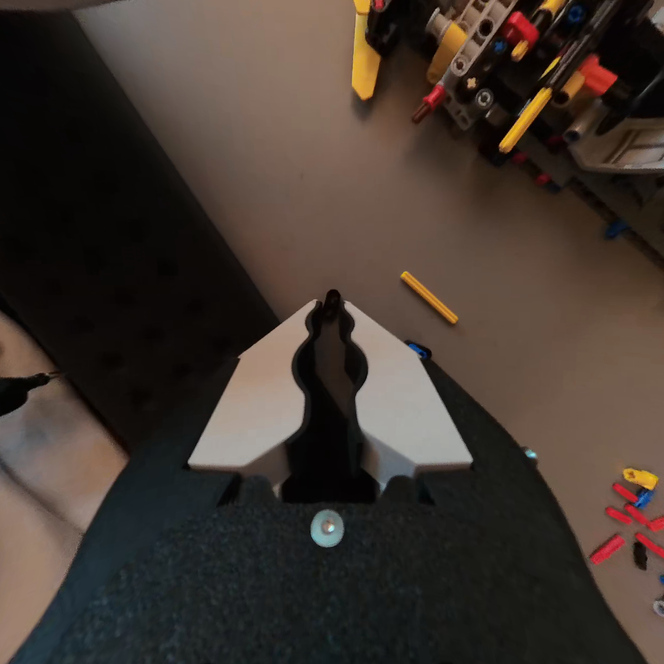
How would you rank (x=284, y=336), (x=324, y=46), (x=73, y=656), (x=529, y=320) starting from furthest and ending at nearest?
(x=529, y=320), (x=324, y=46), (x=284, y=336), (x=73, y=656)

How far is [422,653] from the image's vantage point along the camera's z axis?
3.7 centimetres

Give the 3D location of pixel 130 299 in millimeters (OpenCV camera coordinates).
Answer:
(-93, -15, 131)

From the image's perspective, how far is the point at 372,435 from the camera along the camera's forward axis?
0.069 meters

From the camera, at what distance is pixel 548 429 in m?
0.168

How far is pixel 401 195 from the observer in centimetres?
14.7

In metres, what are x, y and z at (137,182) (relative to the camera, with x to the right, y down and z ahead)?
(-0.085, -0.065, 0.124)

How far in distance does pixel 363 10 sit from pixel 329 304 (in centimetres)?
12.5

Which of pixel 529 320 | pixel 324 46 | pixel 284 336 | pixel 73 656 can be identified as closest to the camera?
pixel 73 656

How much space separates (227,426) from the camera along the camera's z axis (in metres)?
0.072

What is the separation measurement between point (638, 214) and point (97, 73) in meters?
0.262

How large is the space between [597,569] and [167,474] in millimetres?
273

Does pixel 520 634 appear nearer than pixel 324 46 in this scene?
Yes

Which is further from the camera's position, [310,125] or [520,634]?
[310,125]

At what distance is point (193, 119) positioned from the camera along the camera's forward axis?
13.9cm

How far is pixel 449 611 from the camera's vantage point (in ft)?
0.132

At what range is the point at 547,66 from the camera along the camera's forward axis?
0.390ft

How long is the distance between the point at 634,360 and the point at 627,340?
0.013 m

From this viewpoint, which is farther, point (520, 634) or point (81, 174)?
point (81, 174)

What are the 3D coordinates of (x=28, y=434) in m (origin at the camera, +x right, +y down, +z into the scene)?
(-0.175, 0.059, 0.163)

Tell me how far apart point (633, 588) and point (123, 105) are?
404mm

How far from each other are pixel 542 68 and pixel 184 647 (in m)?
0.206

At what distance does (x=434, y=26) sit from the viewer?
0.372 ft
